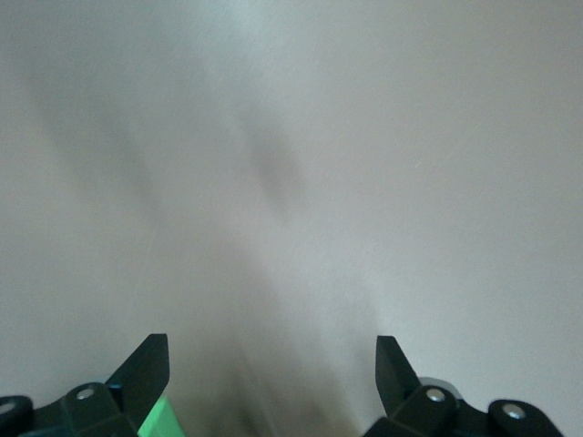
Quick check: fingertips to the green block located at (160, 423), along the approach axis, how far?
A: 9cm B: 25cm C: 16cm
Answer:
A
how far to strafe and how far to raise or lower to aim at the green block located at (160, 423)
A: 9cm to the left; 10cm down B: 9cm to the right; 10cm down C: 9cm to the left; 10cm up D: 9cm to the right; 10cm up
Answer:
A
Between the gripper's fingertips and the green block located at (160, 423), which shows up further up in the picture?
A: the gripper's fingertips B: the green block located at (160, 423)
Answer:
A
